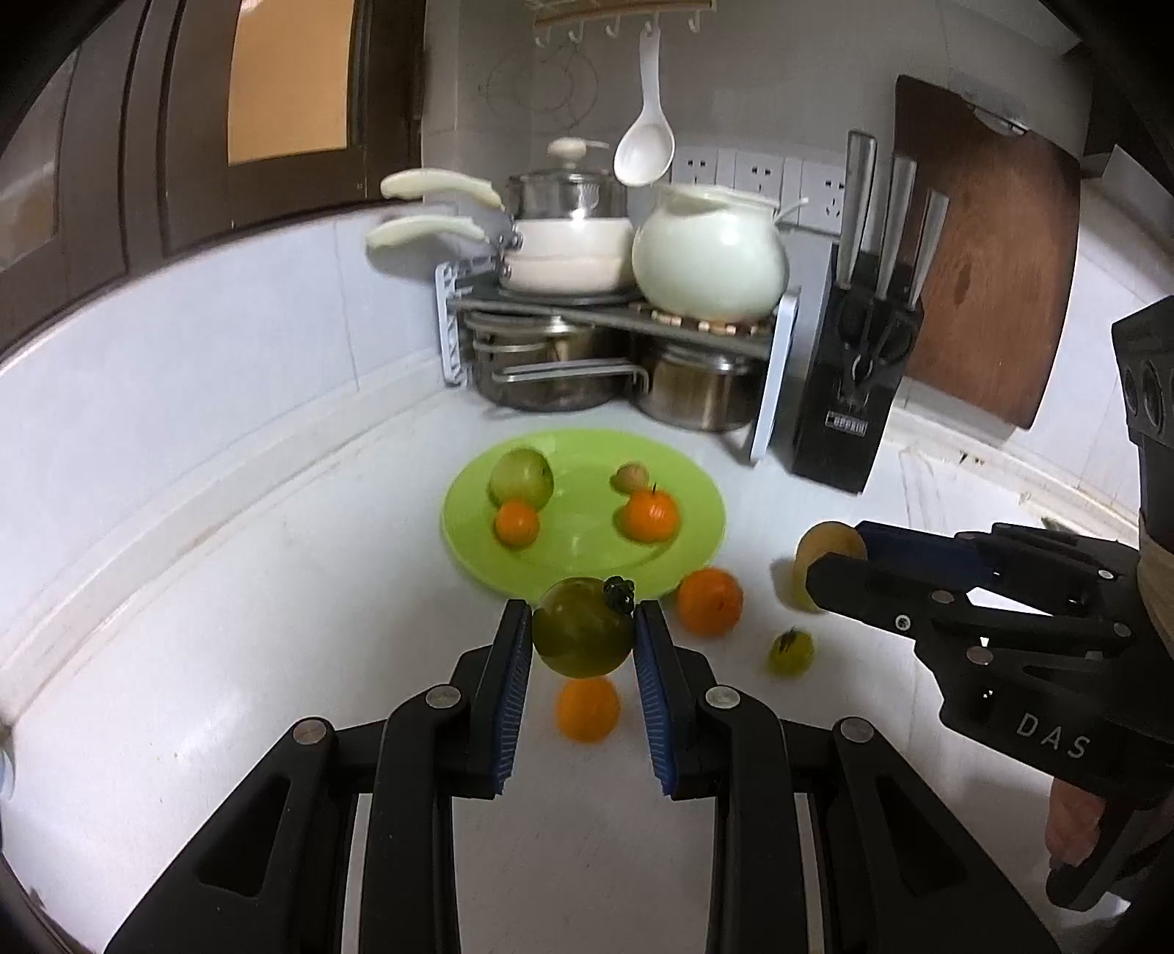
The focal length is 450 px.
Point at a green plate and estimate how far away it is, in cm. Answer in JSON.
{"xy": [580, 541], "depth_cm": 33.9}
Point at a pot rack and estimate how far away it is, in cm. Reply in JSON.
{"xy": [467, 282], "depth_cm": 50.8}
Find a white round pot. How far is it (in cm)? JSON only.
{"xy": [706, 253], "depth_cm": 33.7}
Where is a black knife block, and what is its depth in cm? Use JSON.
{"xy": [866, 339], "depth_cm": 31.1}
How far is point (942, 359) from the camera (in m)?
0.40
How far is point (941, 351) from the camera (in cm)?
39.5
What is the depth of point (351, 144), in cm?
37.1
